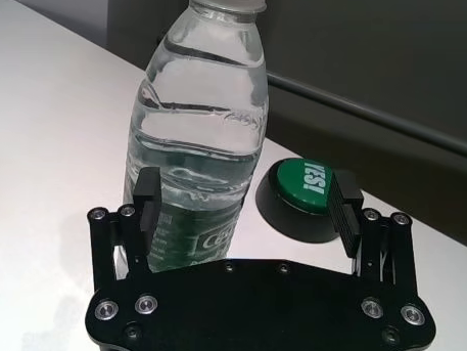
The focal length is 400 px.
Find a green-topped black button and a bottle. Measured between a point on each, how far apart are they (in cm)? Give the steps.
Green-topped black button: pixel (292, 196), depth ≈ 33.7 cm
Bottle: pixel (201, 102), depth ≈ 15.7 cm
Difference in the image plane ≈ 9.5 cm
Depth difference = 33.7 − 15.7 = 18.0 cm
Straight-line distance = √(difference in the image plane² + depth difference²) = √(9.5² + 18.0²) = 20.4 cm
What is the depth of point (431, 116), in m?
0.81
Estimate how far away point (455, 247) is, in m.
0.37
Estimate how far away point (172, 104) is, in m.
0.16
